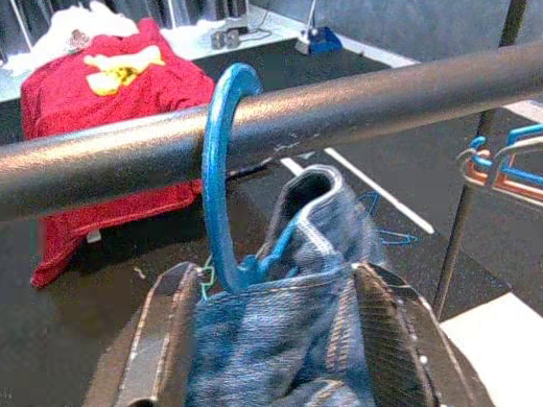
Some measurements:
The camera sees pixel [503, 319] at a depth of 1088 millimetres.
The camera is separated from pixel [100, 367] by 69 millimetres.
Pixel [387, 123] appears at a camera distance of 146 millimetres.
As far as I can tell, pixel [34, 115] is 1332 millimetres from the camera.
